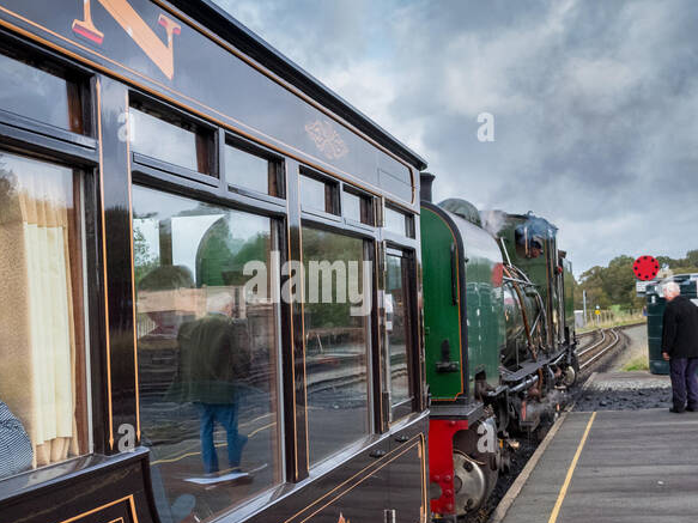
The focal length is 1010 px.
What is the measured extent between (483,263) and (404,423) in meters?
4.29

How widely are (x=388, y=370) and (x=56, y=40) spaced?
339 centimetres

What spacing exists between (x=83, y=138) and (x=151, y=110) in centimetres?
40

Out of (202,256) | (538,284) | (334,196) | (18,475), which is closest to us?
(18,475)

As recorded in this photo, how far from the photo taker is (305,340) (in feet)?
12.9

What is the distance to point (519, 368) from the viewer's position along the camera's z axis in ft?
39.5

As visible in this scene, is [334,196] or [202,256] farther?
[334,196]

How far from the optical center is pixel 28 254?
2.26 m

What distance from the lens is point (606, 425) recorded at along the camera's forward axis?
1387 centimetres

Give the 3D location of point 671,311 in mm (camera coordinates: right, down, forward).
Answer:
(4691, 751, 14889)

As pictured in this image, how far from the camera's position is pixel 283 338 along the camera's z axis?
3.70 metres

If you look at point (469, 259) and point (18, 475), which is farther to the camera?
point (469, 259)

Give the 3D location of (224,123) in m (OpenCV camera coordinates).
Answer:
(-0.39, -0.43, 3.16)

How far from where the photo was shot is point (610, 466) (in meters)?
10.4

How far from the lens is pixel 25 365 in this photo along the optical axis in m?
2.26

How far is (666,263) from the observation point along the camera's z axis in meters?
21.1

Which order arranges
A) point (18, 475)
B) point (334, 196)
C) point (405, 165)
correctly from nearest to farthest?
point (18, 475) → point (334, 196) → point (405, 165)

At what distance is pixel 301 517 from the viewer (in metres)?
3.67

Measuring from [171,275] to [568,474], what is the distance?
8.05 meters

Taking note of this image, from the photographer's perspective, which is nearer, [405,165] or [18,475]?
[18,475]

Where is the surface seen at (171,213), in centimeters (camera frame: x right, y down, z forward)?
(-50, -13, 283)

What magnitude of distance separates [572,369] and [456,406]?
13.0m

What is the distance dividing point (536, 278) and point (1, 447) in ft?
47.7
